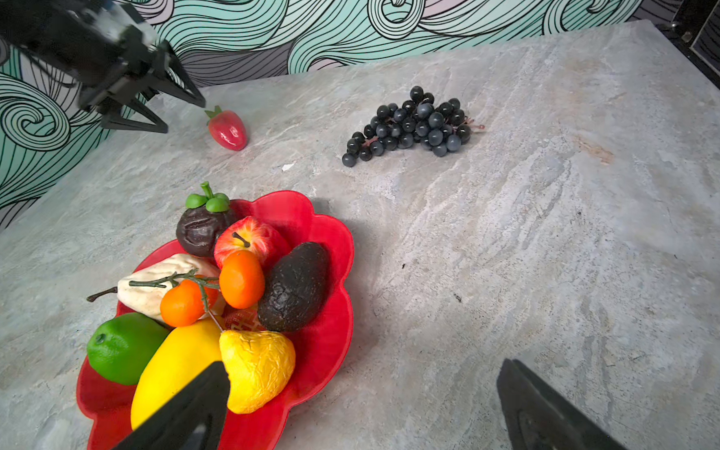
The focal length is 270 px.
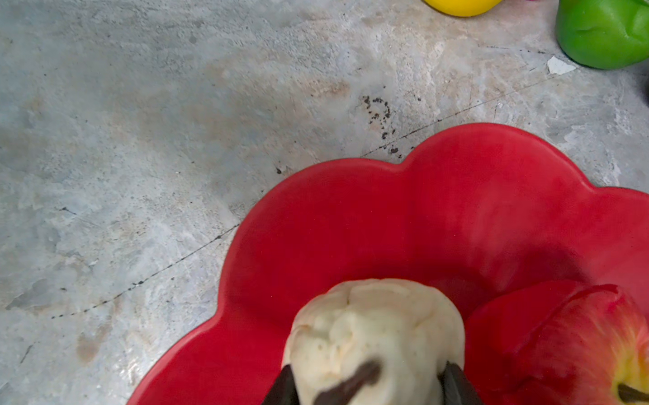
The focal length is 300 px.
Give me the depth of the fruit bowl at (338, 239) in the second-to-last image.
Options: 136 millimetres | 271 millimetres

271 millimetres

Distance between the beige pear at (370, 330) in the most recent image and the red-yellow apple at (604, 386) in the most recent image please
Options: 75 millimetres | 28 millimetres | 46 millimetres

75 millimetres

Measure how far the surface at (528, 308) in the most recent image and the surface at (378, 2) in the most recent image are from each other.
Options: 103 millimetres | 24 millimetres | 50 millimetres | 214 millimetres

214 millimetres

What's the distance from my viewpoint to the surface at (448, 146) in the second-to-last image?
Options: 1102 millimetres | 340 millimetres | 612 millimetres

340 millimetres

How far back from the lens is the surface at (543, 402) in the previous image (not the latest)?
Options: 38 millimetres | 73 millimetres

73 millimetres

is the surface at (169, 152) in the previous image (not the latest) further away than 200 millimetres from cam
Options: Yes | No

Yes

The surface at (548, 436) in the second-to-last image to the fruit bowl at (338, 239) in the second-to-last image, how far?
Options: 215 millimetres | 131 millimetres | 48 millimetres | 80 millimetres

215 millimetres

